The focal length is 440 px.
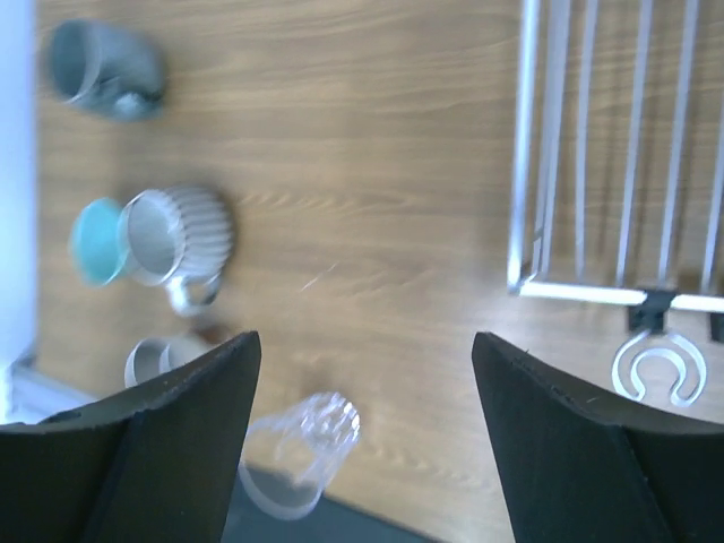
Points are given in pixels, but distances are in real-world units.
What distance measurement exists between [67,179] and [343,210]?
1.378 ft

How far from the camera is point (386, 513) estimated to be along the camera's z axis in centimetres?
43.4

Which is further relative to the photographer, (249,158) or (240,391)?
(249,158)

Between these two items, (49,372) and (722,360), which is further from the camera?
(49,372)

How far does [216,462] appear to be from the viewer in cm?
11.1

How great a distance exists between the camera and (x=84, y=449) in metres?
0.063

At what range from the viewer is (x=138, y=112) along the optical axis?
0.481m

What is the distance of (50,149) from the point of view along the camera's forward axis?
0.604 metres

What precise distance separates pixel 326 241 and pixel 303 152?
0.090 m

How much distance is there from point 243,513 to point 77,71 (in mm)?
519

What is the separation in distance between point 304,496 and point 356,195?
0.319 metres

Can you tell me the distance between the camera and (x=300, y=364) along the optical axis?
0.460 meters

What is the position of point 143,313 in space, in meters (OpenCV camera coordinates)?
(-0.270, 0.038, 0.555)

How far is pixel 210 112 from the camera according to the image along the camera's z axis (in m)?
0.477

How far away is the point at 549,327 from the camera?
0.352 metres

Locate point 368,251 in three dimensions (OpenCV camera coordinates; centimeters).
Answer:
(0.8, -2.9, 41.4)

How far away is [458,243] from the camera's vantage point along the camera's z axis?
14.83 inches

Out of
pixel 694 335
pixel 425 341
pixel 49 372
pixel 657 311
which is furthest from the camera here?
pixel 49 372

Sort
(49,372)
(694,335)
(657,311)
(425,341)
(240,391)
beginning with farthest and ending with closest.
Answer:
(49,372) → (425,341) → (694,335) → (657,311) → (240,391)

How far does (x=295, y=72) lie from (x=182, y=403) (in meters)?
0.405

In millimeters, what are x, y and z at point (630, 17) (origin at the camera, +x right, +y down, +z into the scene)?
(191, -186, 302)

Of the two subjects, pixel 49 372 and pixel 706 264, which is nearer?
pixel 706 264

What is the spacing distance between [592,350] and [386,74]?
0.943 ft
